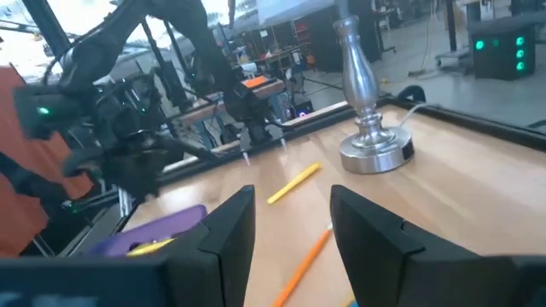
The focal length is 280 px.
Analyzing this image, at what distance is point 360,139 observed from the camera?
48.6 centimetres

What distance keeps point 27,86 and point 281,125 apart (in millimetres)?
532

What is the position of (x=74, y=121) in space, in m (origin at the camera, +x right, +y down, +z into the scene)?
(-0.295, -0.048, 0.409)

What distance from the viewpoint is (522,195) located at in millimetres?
303

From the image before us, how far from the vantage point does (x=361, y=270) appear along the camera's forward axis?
86 millimetres

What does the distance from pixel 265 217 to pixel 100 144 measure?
0.879ft

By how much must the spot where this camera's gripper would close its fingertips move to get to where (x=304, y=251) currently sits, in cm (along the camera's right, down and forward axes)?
(2.8, 10.1, 22.9)

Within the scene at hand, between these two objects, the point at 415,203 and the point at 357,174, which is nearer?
the point at 415,203

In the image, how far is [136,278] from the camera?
0.04 meters

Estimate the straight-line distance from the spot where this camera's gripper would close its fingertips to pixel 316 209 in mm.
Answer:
314

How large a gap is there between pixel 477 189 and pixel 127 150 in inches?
18.86

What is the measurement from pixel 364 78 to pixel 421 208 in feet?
0.69

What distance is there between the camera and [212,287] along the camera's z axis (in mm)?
54

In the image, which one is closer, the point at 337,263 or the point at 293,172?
the point at 337,263

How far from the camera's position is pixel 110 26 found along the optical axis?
17.27 inches

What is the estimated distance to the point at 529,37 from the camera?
8.480 ft

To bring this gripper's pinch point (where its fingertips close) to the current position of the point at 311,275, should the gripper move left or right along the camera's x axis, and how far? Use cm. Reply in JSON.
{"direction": "right", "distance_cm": 3.2}

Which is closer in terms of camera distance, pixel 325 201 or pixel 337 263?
pixel 337 263

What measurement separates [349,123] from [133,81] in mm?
500

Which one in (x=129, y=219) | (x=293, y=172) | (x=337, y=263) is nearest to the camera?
(x=337, y=263)

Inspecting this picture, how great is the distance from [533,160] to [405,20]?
189.78 inches

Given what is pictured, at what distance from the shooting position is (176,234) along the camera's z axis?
45.9 cm

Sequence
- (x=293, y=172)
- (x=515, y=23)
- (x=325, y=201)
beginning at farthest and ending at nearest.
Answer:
(x=515, y=23), (x=293, y=172), (x=325, y=201)

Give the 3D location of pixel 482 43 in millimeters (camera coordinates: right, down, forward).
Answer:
(2193, -1148, 2872)

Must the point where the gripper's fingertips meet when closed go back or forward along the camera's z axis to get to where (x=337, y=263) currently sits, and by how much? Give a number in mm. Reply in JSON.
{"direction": "forward", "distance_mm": 194}

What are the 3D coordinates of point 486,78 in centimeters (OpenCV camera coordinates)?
(231.1, -80.7, 296.7)

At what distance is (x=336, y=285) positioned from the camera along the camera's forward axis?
277mm
